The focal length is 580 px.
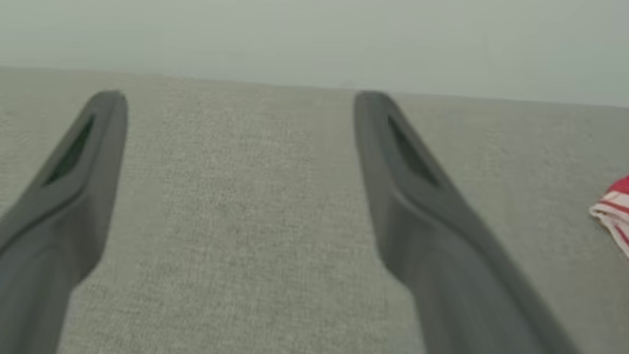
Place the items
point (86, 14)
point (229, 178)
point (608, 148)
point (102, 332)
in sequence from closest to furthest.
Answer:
point (102, 332), point (229, 178), point (608, 148), point (86, 14)

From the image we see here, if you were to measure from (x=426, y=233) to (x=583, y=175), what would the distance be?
0.331 metres

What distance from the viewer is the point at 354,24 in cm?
63.9

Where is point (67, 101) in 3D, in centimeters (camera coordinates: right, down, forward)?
(-19.6, -5.8, 43.2)

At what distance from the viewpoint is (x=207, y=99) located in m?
0.449

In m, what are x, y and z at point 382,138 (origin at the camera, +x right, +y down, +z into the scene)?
(0.011, -0.007, 0.098)

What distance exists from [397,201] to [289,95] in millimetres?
386

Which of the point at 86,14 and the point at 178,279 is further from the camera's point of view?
the point at 86,14

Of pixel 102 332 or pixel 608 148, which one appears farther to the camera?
pixel 608 148

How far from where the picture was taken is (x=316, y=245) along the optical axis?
12.20 inches

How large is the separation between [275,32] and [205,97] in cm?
22.5

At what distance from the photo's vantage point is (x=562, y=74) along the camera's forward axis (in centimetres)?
65.6

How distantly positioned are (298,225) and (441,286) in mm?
240

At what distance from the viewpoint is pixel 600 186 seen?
37.5cm

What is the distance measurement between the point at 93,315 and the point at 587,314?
22.4 cm

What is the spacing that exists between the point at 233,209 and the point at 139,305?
79mm

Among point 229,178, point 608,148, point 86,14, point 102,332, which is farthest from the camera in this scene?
point 86,14

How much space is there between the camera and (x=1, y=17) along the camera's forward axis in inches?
26.00

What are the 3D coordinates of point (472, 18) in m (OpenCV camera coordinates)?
(0.169, -0.172, 0.627)

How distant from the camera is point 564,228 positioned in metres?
0.337

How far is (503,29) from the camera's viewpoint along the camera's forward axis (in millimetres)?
631

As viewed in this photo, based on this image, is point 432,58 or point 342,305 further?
point 432,58

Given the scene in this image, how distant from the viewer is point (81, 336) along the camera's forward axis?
0.256m
